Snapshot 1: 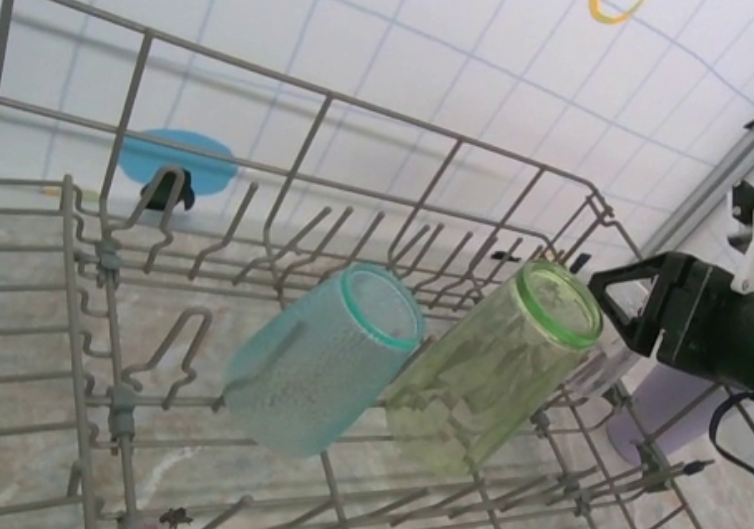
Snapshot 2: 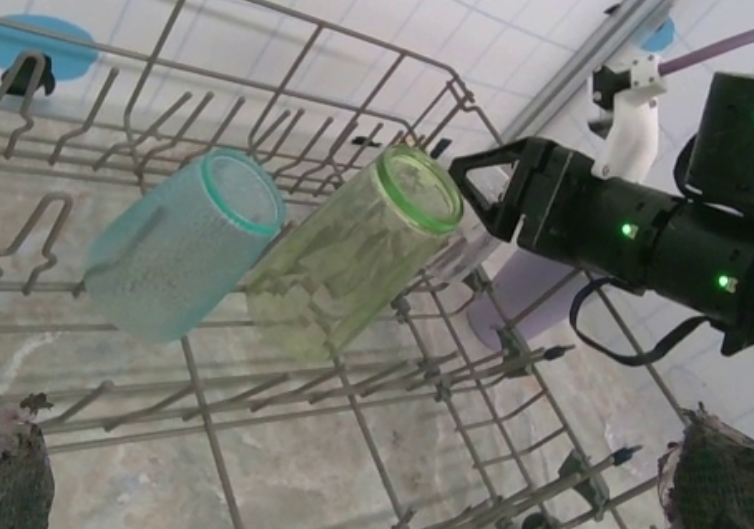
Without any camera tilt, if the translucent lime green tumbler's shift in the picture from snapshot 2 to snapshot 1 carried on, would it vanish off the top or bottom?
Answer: bottom
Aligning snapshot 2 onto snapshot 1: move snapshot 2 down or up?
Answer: down
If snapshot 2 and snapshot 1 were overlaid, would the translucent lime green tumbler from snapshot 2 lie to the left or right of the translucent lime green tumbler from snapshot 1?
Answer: left
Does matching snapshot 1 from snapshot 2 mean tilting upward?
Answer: yes
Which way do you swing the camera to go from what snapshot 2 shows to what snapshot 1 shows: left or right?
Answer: left
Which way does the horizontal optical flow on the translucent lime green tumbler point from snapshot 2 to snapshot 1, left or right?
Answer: right
